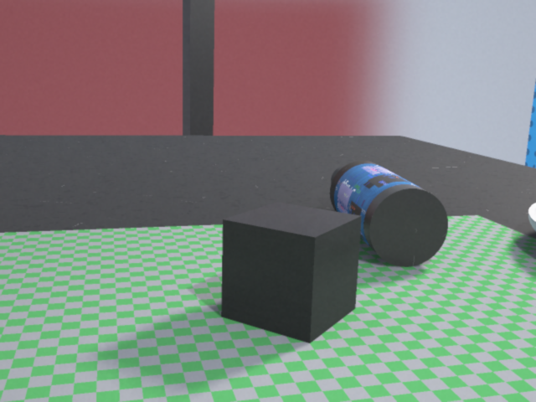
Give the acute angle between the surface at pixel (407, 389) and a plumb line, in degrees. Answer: 90 deg.
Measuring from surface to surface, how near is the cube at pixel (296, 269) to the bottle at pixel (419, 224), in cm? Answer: 7.3 centimetres.
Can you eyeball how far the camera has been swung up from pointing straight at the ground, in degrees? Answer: 78 deg.
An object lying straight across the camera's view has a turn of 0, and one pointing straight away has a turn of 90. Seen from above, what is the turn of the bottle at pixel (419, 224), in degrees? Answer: 83 deg.
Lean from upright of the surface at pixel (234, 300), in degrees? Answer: 0 deg.
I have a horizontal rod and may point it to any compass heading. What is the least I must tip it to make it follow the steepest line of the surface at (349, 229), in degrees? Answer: 90 deg.
